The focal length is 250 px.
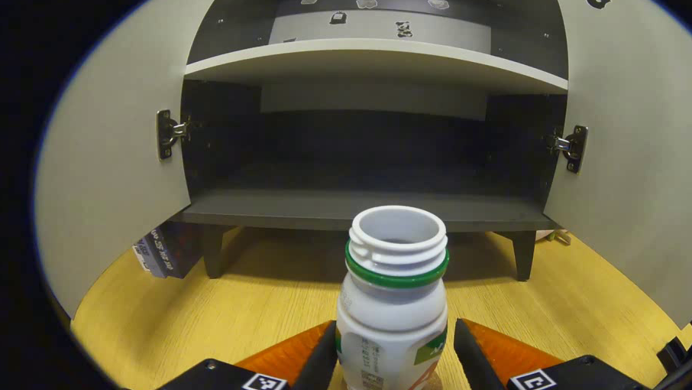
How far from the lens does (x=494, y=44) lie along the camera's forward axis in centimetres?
37.0

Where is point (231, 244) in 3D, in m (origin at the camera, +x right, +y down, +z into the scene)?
(-0.204, 0.091, 0.387)

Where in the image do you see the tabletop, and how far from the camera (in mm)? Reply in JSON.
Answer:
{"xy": [254, 298], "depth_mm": 275}

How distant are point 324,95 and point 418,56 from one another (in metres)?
0.258

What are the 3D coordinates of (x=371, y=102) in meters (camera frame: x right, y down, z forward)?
(0.040, -0.195, 0.422)

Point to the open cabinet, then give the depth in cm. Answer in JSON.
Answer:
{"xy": [359, 160], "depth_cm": 43.4}

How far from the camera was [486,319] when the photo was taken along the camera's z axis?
217 millimetres

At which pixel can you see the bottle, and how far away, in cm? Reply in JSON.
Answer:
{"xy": [392, 329], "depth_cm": 7.9}

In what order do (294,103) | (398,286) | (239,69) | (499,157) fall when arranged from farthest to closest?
(294,103) > (499,157) > (239,69) > (398,286)

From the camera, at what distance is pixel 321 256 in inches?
14.20

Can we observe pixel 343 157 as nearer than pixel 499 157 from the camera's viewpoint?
No

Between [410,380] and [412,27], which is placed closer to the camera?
[410,380]

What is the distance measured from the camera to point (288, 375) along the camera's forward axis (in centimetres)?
7.7

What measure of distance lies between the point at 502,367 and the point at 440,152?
435mm

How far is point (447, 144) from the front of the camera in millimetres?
433

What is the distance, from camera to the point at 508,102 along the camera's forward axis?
12.64 inches

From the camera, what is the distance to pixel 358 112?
16.93 inches

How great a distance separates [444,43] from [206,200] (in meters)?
0.546

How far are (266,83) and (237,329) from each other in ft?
1.433

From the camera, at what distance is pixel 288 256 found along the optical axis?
359 mm
